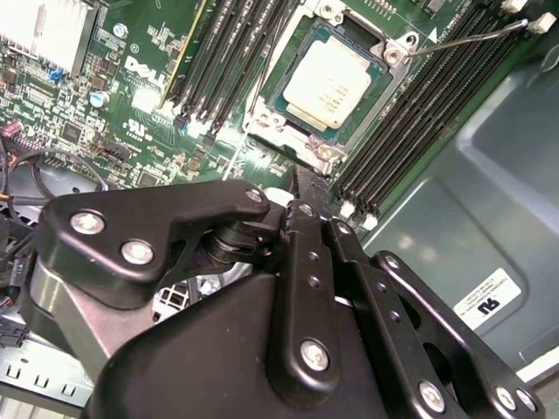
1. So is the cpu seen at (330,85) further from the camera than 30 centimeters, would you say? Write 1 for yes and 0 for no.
0
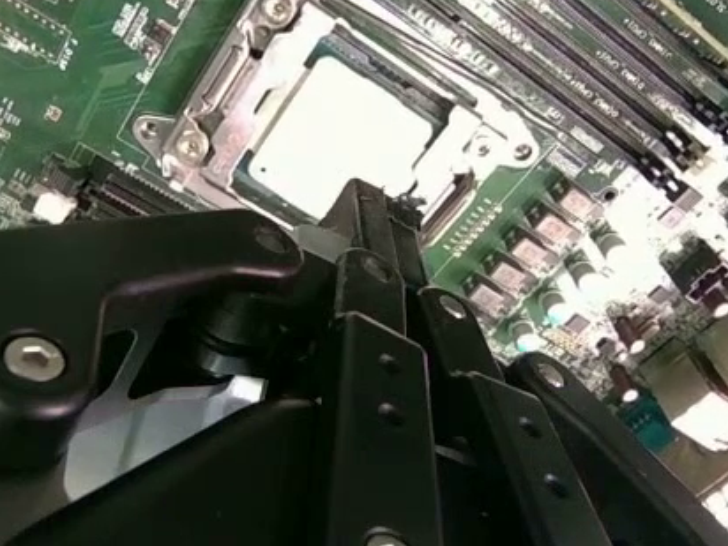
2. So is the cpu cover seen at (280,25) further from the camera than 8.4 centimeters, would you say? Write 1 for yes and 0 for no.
1
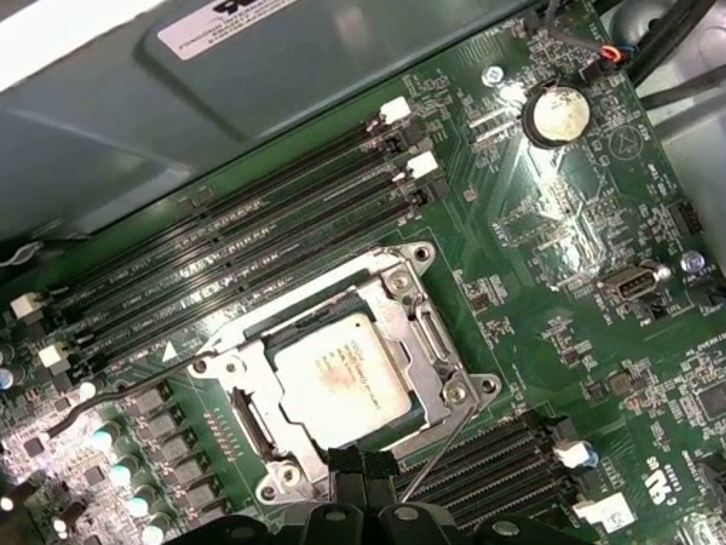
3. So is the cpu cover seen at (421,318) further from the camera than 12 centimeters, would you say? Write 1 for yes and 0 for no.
1
